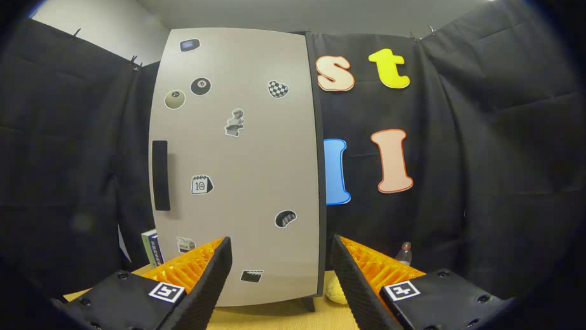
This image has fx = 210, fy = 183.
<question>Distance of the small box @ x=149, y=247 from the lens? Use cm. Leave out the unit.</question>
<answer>49.0</answer>
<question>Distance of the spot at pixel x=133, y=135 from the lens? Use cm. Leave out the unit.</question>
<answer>83.8</answer>
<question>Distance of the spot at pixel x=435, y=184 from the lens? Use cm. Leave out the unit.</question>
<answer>76.6</answer>
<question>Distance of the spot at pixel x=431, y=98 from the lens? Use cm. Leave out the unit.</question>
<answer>78.2</answer>
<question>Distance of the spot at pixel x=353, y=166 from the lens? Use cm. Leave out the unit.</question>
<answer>87.5</answer>
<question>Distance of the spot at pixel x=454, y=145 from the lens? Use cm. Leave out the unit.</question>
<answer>73.6</answer>
